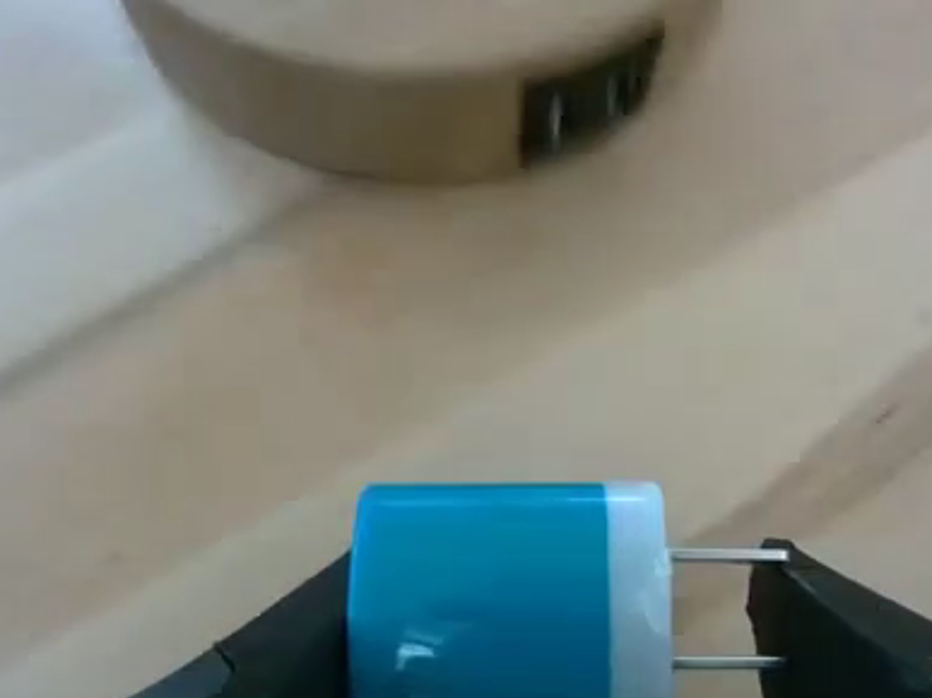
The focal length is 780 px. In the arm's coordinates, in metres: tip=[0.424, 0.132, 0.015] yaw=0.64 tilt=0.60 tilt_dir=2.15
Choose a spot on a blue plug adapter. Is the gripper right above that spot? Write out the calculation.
Blue plug adapter: pixel (504, 600)
Where the gripper would land: (570, 577)
Offset right in the picture: about -0.011 m
Offset up in the picture: about -0.004 m
Picture right, in the arm's axes = (cos(yaw), sin(yaw)) = (cos(0.64), sin(0.64)) = (0.802, 0.597)
Picture up, in the arm's axes = (-sin(yaw), cos(yaw)) = (-0.597, 0.802)
Move = offset right * picture right + offset up * picture up = -0.011 * (0.802, 0.597) + (-0.004) * (-0.597, 0.802) = (-0.006, -0.010) m
New position = tip + move = (0.424, 0.132) + (-0.006, -0.010) = (0.418, 0.122) m
Length of the move = sqrt((-0.006)^2 + (-0.010)^2) = 0.012 m
Lined up (within 0.02 m)? 0.012 < 0.02, so yes
